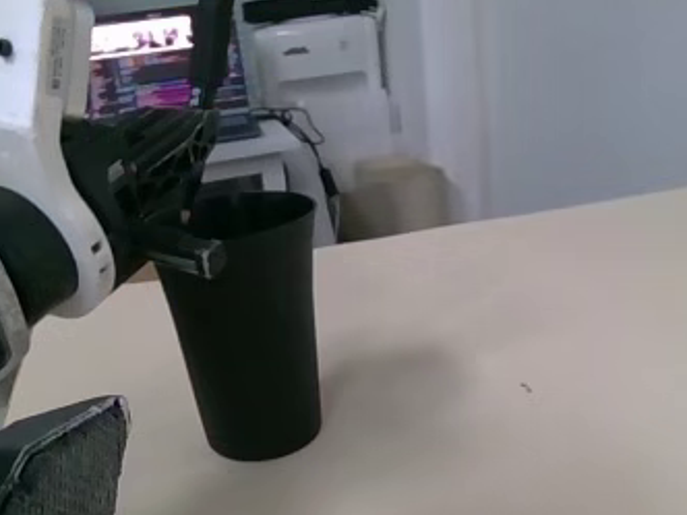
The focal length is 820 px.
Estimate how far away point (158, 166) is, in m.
0.32
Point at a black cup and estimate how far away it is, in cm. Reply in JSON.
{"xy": [241, 389], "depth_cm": 36.9}
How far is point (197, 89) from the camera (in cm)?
35.6
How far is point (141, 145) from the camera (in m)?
0.31
